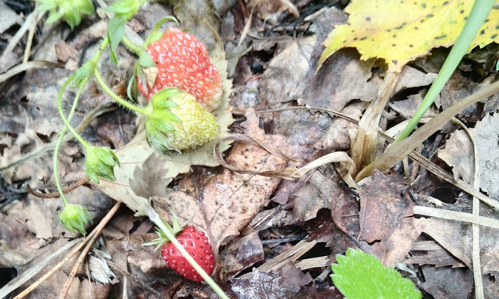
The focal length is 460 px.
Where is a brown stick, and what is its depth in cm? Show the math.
Pixel: (55, 193)
Opposite edges: (28, 192), (86, 181)
Size in the image = √((86 − 28)² + (192 − 181)²) = 59 px
Real size ≈ 1.2 cm
Distance from the camera = focal length × real size ÷ size in the image = 460 × 1.2 ÷ 59 = 9.4 cm
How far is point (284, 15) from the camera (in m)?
0.112
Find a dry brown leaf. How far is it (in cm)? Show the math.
Pixel: (228, 191)
Opposite edges: (170, 222), (285, 140)
Size in the image = √((285 − 170)² + (222 − 140)²) = 141 px
Real size ≈ 2.8 cm
Distance from the camera = focal length × real size ÷ size in the image = 460 × 2.8 ÷ 141 = 9.1 cm
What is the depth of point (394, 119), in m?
0.092
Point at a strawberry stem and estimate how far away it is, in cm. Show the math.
Pixel: (68, 119)
Opposite edges: (64, 205), (104, 40)
Size in the image = √((104 − 64)² + (205 − 40)²) = 170 px
Real size ≈ 3.3 cm
Distance from the camera = focal length × real size ÷ size in the image = 460 × 3.3 ÷ 170 = 8.9 cm
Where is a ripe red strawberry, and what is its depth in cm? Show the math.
Pixel: (183, 68)
Opposite edges: (152, 42), (220, 98)
Size in the image = √((220 − 152)² + (98 − 42)²) = 88 px
Real size ≈ 1.8 cm
Distance from the camera = focal length × real size ÷ size in the image = 460 × 1.8 ÷ 88 = 9.4 cm
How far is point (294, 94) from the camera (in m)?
0.100
